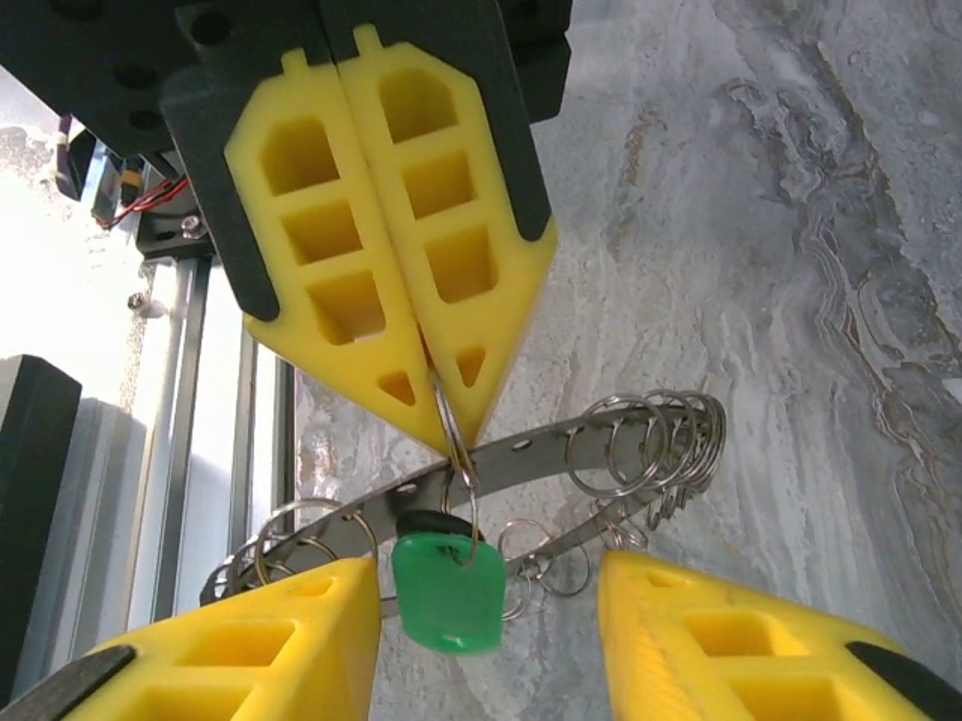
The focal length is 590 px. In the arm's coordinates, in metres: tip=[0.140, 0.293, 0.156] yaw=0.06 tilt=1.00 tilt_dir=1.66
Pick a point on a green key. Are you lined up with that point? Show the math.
Green key: at (447, 597)
Spot straight below the gripper: (494, 601)
Offset right in the picture ≈ -0.009 m
Offset up in the picture ≈ 0.001 m
Picture right, in the arm's axes = (cos(yaw), sin(yaw)) = (cos(0.06), sin(0.06)) = (0.998, 0.060)
Picture up, in the arm's axes = (-sin(yaw), cos(yaw)) = (-0.060, 0.998)
Move = offset right * picture right + offset up * picture up = -0.009 * (0.998, 0.060) + 0.001 * (-0.060, 0.998) = (-0.009, 0.000) m
New position = tip + move = (0.140, 0.293) + (-0.009, 0.000) = (0.131, 0.293) m
Distance to move = sqrt((-0.009)^2 + 0.000^2) = 0.009 m
Lined up (within 0.02 m)? 0.009 < 0.02, so yes
